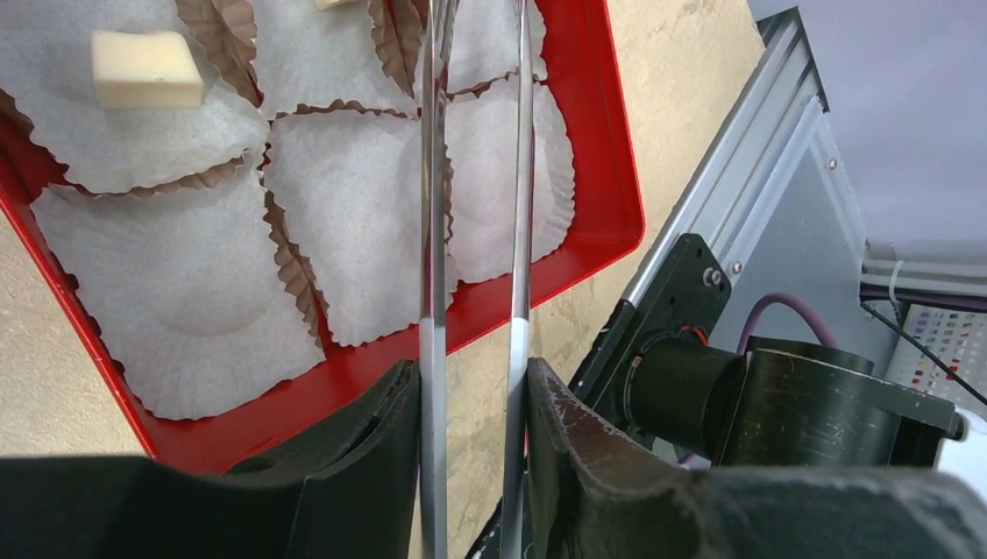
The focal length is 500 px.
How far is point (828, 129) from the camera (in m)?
0.44
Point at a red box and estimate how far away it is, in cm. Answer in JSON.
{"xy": [204, 445], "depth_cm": 15.6}
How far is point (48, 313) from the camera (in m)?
0.16
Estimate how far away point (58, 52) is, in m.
0.14
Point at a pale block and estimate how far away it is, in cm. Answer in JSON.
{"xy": [146, 70], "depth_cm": 14.2}
